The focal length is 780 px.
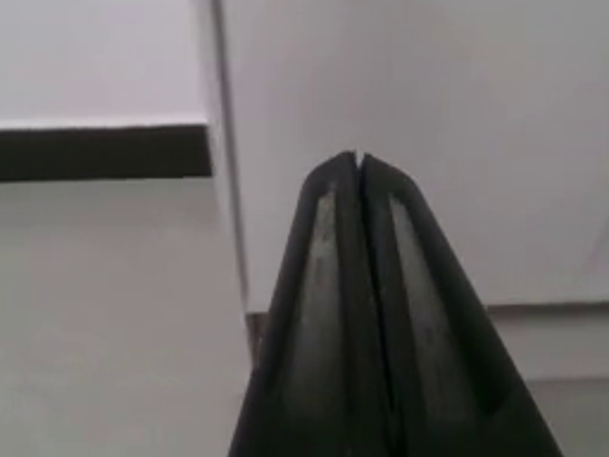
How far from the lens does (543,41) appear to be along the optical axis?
1.074 feet

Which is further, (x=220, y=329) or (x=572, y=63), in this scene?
(x=220, y=329)

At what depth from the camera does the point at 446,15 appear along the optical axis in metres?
0.313

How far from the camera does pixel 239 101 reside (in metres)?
0.340

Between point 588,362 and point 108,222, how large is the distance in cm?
39.2

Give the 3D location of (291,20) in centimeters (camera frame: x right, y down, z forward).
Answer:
(-0.6, -8.3, 30.9)

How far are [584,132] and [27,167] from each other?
0.455 meters

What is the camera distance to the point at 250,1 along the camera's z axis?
300 millimetres

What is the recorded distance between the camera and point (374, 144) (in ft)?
1.200

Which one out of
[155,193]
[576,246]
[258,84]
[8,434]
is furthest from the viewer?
[155,193]

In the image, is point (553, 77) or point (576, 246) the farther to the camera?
point (576, 246)

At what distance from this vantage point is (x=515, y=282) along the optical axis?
466 millimetres

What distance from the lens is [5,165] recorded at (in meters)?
0.638

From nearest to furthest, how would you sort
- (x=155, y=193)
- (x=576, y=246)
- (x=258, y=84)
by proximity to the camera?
(x=258, y=84) < (x=576, y=246) < (x=155, y=193)

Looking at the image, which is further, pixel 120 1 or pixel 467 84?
pixel 120 1

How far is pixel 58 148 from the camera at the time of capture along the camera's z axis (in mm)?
630

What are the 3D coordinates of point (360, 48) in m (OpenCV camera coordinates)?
(0.023, -0.075, 0.322)

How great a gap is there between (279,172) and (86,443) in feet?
0.906

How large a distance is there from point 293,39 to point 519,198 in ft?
0.522

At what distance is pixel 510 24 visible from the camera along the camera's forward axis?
319 mm

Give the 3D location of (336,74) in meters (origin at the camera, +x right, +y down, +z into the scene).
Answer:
(0.013, -0.066, 0.333)

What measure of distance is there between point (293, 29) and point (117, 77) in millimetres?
314

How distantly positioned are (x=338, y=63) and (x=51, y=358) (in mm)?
359
